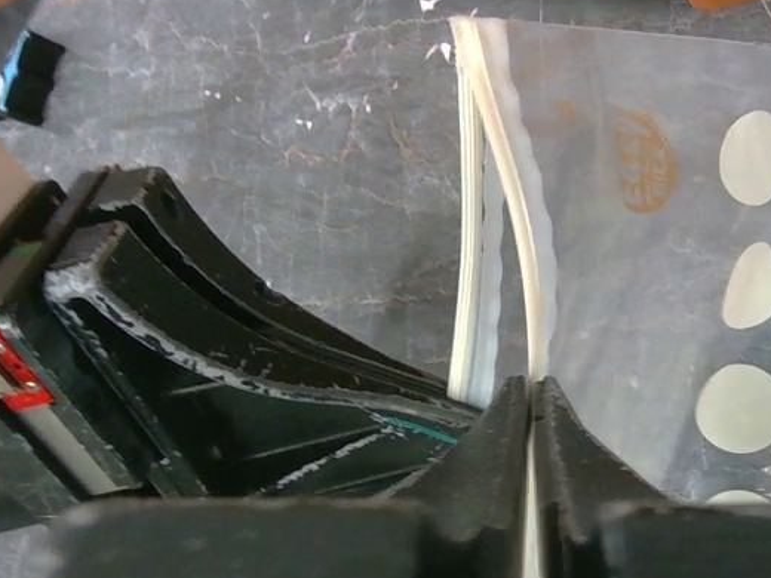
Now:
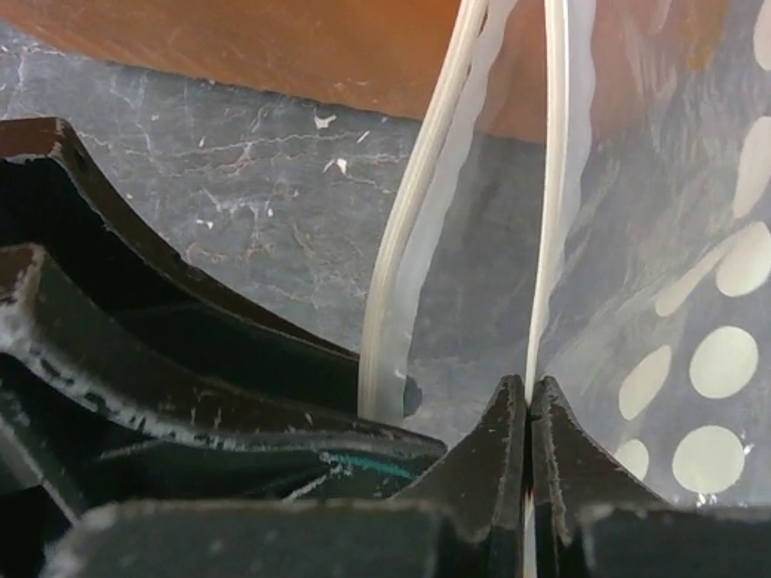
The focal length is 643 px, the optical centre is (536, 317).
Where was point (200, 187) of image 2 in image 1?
[303, 85]
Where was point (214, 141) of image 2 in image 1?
[318, 35]
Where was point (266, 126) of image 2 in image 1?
[370, 14]
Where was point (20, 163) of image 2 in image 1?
moved
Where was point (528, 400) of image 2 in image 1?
on the gripper
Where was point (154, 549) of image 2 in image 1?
on the gripper
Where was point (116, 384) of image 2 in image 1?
on the gripper
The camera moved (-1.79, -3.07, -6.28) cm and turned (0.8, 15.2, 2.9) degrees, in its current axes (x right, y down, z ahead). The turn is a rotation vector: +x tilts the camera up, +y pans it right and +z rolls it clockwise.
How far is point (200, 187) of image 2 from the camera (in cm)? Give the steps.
Same point in image 1: (303, 85)
Lens distortion: small
With the camera's turn undone = (303, 85) rotated by (-0.8, -15.2, -2.9) degrees = (72, 79)
Parallax in x = 72 - 200 = -128 px
Pixels from centre = 72 - 536 = -464 px
Depth = (focal length · move right - pixels from centre · move ahead) / parallax = (643 · (-1.79) - (-464) · (-6.28)) / (-128) = (-1150.97 - 2913.92) / (-128) = -4064.89 / (-128) = 31.8 cm
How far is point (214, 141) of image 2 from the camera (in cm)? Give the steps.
Same point in image 1: (318, 35)
Lens distortion: small
With the camera's turn undone = (318, 35) rotated by (-0.8, -15.2, -2.9) degrees = (89, 24)
Parallax in x = 89 - 214 = -125 px
Pixels from centre = 89 - 536 = -447 px
Depth = (focal length · move right - pixels from centre · move ahead) / parallax = (643 · (-1.79) - (-447) · (-6.28)) / (-125) = (-1150.97 - 2807.16) / (-125) = -3958.13 / (-125) = 31.7 cm
